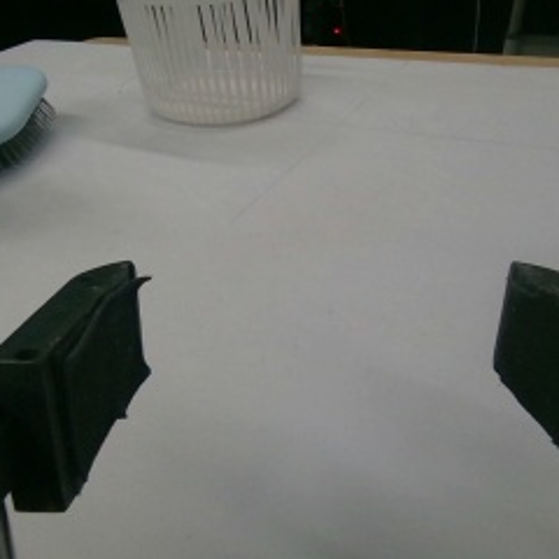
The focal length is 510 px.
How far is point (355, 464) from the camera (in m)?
0.150
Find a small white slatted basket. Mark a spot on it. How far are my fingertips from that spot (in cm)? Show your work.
Where the fingertips would meet: pixel (318, 308), depth ≈ 11.2 cm
Small white slatted basket: pixel (215, 47), depth ≈ 32.8 cm
Ahead = object depth − fingertip depth = 32.8 − 11.2 = 21.6 cm
Right of the fingertips ≈ -5.0 cm
Down from the fingertips ≈ -15.7 cm
Straight-line distance = √(ahead² + right² + down²) = √(21.6² + (-5.0)² + (-15.7)²) = 27.2 cm
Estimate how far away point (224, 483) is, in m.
0.150
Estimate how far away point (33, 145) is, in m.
0.372
